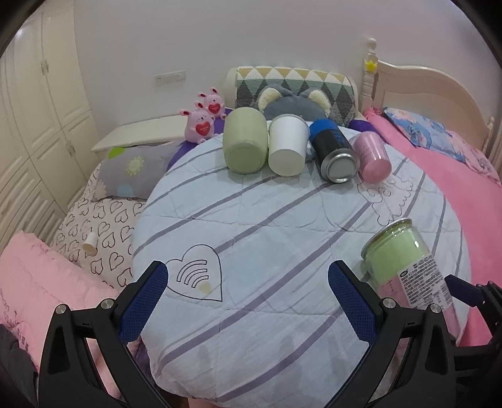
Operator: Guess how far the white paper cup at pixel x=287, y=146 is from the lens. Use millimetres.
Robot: 249 millimetres
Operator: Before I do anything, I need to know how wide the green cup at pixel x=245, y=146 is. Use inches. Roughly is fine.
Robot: 3 inches
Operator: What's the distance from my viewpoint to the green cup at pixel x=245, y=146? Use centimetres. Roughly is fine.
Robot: 26 centimetres
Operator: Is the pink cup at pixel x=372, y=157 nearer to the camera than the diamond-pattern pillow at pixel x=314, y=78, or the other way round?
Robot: The pink cup
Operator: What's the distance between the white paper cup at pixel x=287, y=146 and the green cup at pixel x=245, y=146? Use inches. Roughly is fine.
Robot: 2 inches
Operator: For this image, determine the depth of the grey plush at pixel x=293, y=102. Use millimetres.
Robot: 790 millimetres
